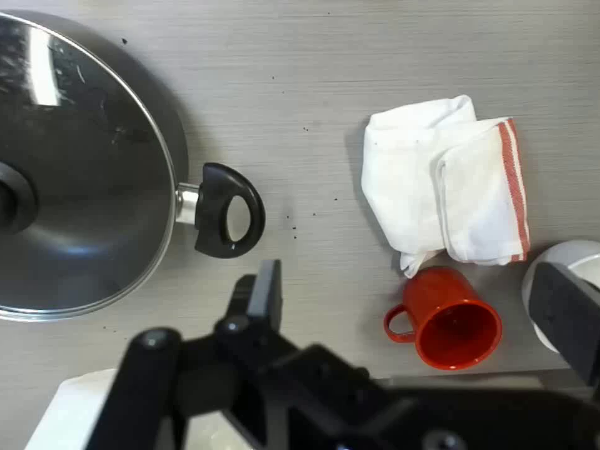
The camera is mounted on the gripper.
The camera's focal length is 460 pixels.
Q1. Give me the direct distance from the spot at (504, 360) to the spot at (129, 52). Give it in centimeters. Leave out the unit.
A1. 57.1

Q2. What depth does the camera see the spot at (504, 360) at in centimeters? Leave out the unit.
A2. 59.9

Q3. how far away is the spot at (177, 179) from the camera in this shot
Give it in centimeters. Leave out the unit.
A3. 38.0

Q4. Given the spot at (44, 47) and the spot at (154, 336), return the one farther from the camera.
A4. spot at (44, 47)

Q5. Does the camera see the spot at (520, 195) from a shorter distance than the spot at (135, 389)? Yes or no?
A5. no

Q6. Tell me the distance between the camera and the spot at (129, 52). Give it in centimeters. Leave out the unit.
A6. 42.2

